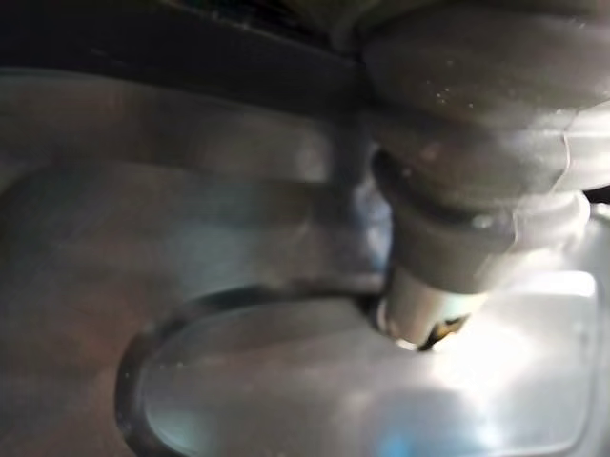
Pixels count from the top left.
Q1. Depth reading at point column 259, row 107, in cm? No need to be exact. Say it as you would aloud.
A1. Eight centimetres

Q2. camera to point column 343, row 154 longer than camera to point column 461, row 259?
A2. Yes

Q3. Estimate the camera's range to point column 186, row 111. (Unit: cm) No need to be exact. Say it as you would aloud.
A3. Eight centimetres

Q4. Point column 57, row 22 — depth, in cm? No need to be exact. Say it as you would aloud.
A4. Seven centimetres

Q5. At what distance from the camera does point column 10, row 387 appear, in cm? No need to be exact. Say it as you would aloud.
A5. Eight centimetres

